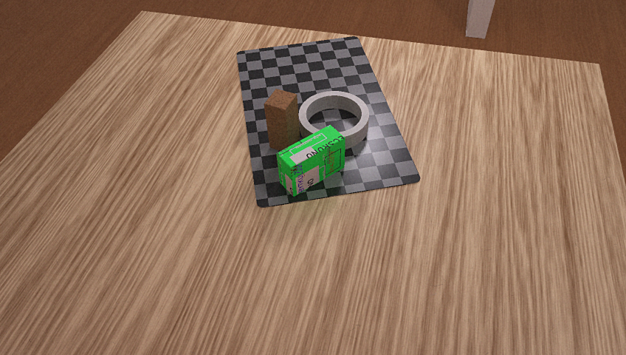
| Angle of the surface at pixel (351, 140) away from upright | 0° |
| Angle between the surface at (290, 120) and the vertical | 0° |
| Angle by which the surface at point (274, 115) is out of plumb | 0° |
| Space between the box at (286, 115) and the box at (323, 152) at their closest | 34 millimetres |
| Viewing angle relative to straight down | 41° |
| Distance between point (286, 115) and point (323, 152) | 68 millimetres |
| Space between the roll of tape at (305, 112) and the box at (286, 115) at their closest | 4 millimetres |
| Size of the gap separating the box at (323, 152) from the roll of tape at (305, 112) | 7 millimetres |
